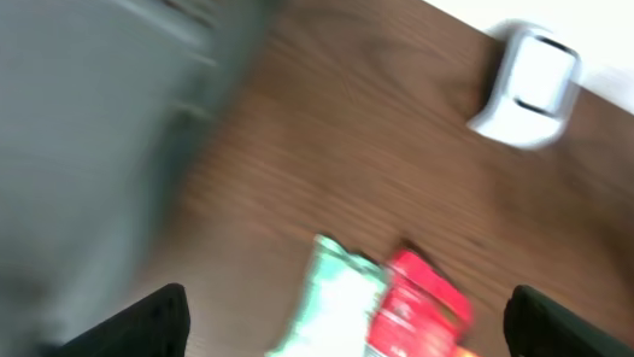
Checking: how far is the point at (245, 53) from my camera right now? Tell me briefly.
Answer: Approximately 0.436 m.
From where this photo was taken, how far away is the point at (307, 167)? Tell me briefly.
Answer: Its depth is about 0.436 m.
Find the real distance, not the image one, between the point at (245, 53) and the point at (211, 115). Tell me briefly.
Answer: Approximately 0.080 m.
What is the range offset of the point at (586, 28) behind the point at (51, 278)? Tell me briefly.
Answer: 0.100 m more distance.
What's the distance from my viewpoint to the point at (211, 115)? Tell me briefly.
Answer: It's 0.419 m away.
distance the point at (546, 1) and the point at (174, 5)
Tell me briefly.
Answer: They're about 0.416 m apart.
Could you work out the distance between the point at (586, 28) and the point at (51, 278)? Tell me briefly.
Answer: It comes to 0.625 m.
